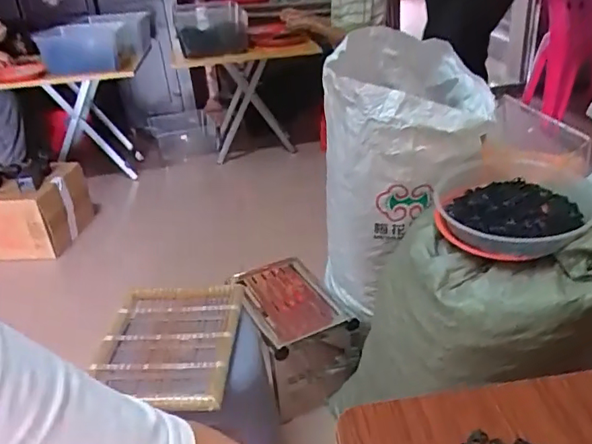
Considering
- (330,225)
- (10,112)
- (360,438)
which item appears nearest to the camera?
(360,438)

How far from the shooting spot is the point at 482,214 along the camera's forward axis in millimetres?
816

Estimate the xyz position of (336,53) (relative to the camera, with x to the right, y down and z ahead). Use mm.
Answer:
(81, -333, 1061)

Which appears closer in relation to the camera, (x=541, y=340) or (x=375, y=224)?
(x=541, y=340)

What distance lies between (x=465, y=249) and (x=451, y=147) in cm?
22.5

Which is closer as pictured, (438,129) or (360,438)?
(360,438)

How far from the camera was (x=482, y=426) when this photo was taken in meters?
0.477

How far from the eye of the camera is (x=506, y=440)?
46.6 cm

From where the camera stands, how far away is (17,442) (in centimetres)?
22.8

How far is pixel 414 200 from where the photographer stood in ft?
3.152

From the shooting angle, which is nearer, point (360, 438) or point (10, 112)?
point (360, 438)

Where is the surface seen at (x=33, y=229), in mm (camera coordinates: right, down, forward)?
(-890, 24, 1864)

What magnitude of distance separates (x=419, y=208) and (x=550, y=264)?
0.923 feet

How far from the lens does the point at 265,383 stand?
129.4 cm

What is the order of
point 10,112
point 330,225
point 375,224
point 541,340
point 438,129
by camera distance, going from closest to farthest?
point 541,340 → point 438,129 → point 375,224 → point 330,225 → point 10,112

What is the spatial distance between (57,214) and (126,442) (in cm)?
186.4

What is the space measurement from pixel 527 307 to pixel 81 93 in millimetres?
2213

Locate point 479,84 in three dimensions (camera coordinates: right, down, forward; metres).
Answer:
(0.357, -0.267, 1.033)

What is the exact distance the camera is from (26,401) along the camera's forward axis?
23.5 centimetres

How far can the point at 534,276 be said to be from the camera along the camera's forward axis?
731 millimetres

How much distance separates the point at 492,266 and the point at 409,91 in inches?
18.50

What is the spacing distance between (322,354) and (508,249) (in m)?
0.548

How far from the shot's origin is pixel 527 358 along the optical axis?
2.352 feet
